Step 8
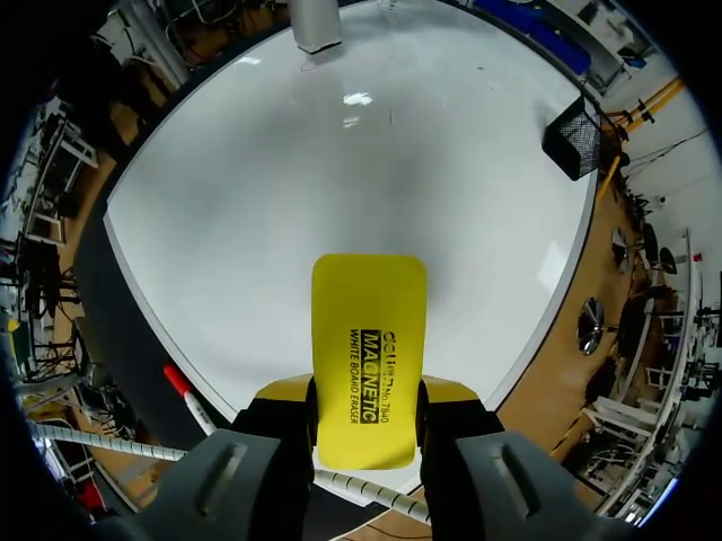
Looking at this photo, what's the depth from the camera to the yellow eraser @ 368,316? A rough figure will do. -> About 9 centimetres.
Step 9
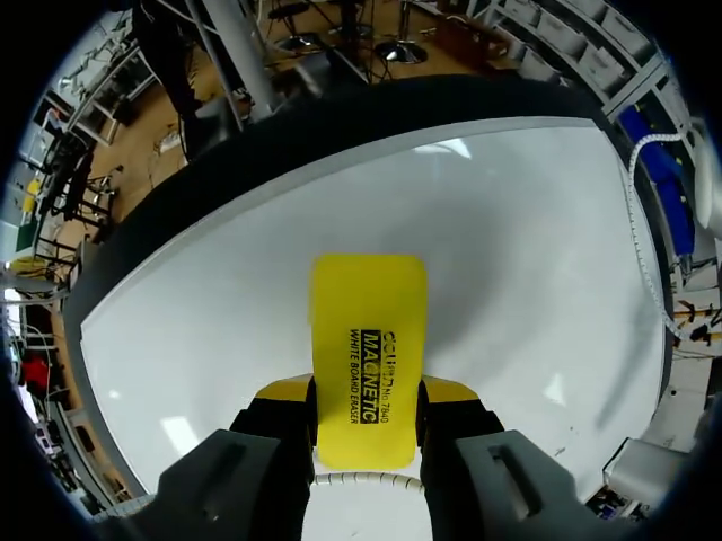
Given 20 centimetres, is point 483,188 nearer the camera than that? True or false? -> True.
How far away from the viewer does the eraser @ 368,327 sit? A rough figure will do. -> About 9 centimetres.
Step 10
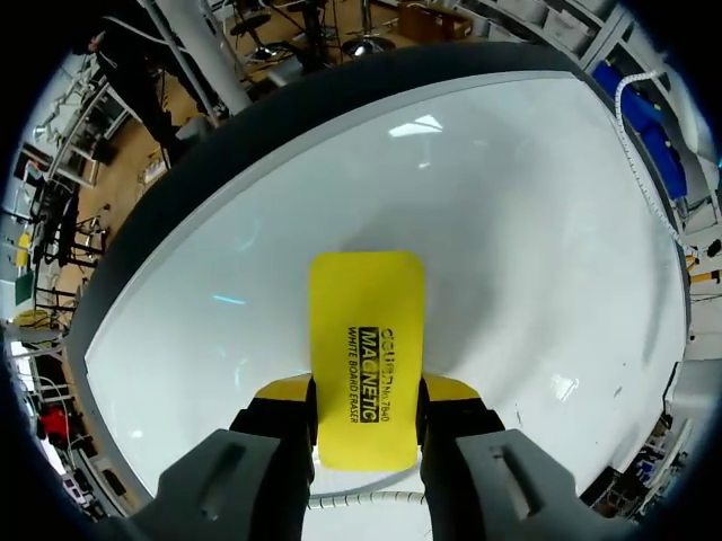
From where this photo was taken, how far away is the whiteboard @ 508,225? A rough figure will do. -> About 13 centimetres.
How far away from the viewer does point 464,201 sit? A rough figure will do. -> About 13 centimetres.
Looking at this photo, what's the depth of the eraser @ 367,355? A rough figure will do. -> About 9 centimetres.
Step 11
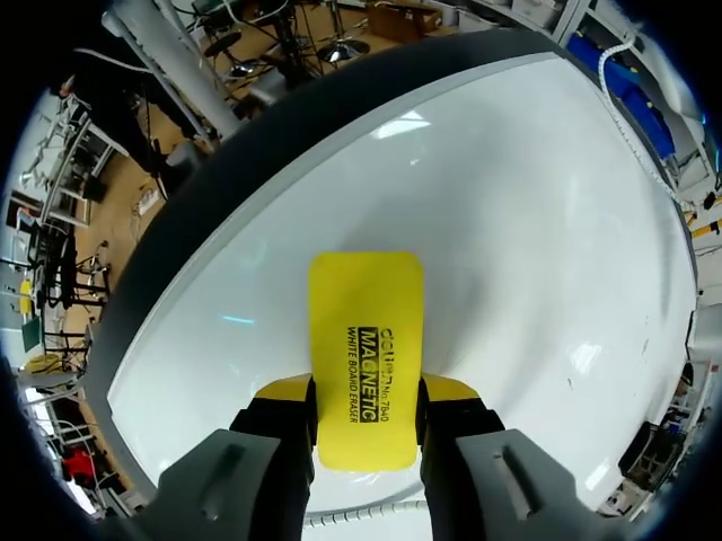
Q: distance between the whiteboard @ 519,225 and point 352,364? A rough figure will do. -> About 13 centimetres.
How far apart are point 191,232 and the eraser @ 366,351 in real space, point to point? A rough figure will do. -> About 15 centimetres.
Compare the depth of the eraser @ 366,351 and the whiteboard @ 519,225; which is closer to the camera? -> The eraser.
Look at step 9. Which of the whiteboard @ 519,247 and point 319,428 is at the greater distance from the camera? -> The whiteboard @ 519,247.
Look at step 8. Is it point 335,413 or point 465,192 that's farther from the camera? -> Point 465,192.
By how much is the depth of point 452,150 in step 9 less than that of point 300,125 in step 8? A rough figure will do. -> 5 centimetres.
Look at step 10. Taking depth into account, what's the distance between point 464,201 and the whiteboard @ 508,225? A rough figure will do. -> About 3 centimetres.
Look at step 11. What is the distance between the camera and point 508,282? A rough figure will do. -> About 12 centimetres.
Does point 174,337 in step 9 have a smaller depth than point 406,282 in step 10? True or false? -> False.
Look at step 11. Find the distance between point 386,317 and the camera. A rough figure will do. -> About 9 centimetres.
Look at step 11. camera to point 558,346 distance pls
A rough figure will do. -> About 11 centimetres.
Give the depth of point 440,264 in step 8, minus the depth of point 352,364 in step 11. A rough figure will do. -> 11 centimetres.
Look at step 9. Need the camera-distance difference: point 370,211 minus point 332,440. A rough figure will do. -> About 7 centimetres.
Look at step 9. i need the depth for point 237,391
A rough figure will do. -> About 14 centimetres.
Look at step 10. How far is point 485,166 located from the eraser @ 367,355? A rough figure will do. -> About 14 centimetres.
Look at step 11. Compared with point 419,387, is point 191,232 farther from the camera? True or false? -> True.
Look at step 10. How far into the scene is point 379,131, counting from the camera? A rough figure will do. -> About 14 centimetres.
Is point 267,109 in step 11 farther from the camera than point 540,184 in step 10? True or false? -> True.
